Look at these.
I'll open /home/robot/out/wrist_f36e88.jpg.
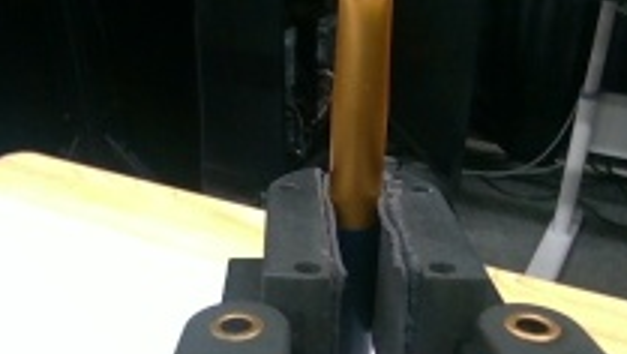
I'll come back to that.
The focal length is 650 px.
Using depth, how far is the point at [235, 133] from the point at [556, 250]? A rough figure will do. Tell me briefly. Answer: roughly 82 centimetres
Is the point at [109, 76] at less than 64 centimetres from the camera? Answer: Nope.
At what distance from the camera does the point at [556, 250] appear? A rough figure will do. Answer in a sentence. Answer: The camera is 159 centimetres from the point at [556, 250].
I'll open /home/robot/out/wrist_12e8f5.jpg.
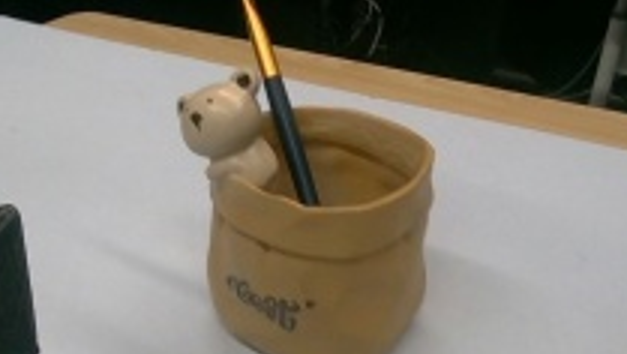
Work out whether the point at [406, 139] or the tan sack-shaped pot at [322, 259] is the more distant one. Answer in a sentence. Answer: The point at [406, 139] is more distant.
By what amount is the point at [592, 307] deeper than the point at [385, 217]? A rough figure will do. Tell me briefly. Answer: 7 centimetres farther.
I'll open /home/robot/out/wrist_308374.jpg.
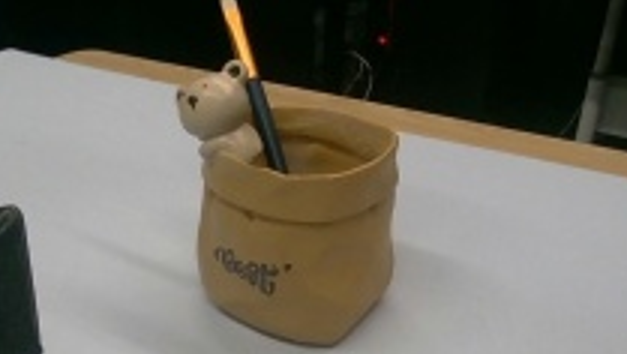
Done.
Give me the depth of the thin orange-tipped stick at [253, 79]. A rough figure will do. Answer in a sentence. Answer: It's about 26 centimetres away.
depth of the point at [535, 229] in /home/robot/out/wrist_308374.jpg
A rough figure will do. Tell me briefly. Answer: Maybe 35 centimetres.
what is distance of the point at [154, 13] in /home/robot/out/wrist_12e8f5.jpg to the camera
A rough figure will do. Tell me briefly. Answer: About 158 centimetres.
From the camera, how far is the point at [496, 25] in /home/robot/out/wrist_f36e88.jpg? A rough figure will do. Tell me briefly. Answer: Roughly 182 centimetres from the viewpoint.
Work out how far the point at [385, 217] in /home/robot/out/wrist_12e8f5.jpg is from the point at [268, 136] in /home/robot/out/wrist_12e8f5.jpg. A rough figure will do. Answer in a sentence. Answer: It's about 6 centimetres.
